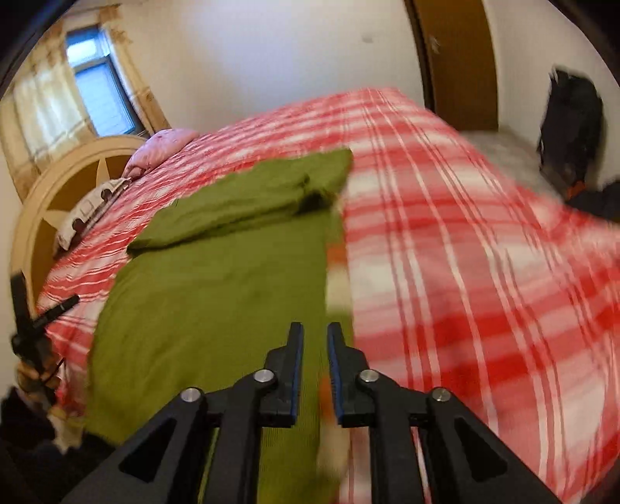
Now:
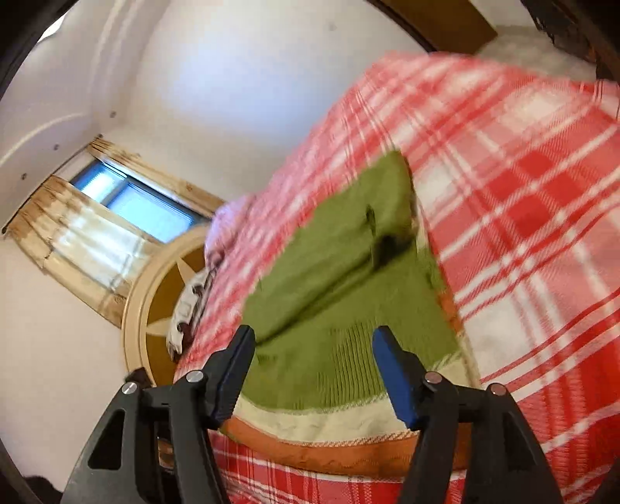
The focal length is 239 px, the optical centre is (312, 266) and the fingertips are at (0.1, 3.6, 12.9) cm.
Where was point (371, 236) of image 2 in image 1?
[301, 193]
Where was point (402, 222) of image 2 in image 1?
[330, 192]
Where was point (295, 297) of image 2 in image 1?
[212, 218]
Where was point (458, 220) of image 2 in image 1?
[371, 209]
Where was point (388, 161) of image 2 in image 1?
[339, 154]
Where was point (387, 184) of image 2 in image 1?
[330, 167]
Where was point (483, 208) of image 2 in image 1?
[393, 211]
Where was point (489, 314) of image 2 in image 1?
[370, 265]
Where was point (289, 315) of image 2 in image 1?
[201, 230]
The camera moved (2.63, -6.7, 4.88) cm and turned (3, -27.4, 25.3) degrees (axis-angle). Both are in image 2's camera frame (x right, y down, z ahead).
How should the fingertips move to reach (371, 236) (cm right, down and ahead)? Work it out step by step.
In image 1: (301, 193)
Lens distortion: small
Without the rotation = (301, 193) rotated by (-3, 27.4, -25.3) degrees = (387, 188)
Disparity in y = 188 − 236 = -48 px
Pixels from centre = 188 − 266 = -78 px
Depth = (focal length × move down − pixels from centre × move ahead) ÷ disparity = (239 × (-6.7) − (-78) × 4.88) ÷ (-48) = (-1601.3 − (-380.64)) ÷ (-48) = -1220.66 ÷ (-48) = 25.4 cm
Right of the camera ≈ 6.5 cm
Down from the camera ≈ -3.3 cm
Offset = (right, down, depth) − fingertips = (6.5, -3.3, 25.4) − (0.1, 3.6, 12.9) = (6.4, -6.9, 12.5) cm
Between the fingers? no
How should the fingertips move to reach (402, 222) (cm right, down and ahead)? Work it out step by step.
In image 1: (330, 192)
Lens distortion: small
Without the rotation = (330, 192) rotated by (-3, 27.4, -25.3) degrees = (416, 169)
Disparity in y = 169 − 222 = -53 px
Pixels from centre = 169 − 266 = -97 px
Depth = (focal length × move down − pixels from centre × move ahead) ÷ disparity = (239 × (-6.7) − (-97) × 4.88) ÷ (-53) = (-1601.3 − (-473.36)) ÷ (-53) = -1127.94 ÷ (-53) = 21.3 cm
Right of the camera ≈ 8.6 cm
Down from the camera ≈ -4.2 cm
Offset = (right, down, depth) − fingertips = (8.6, -4.2, 21.3) − (0.1, 3.6, 12.9) = (8.5, -7.8, 8.4) cm
Between the fingers? no
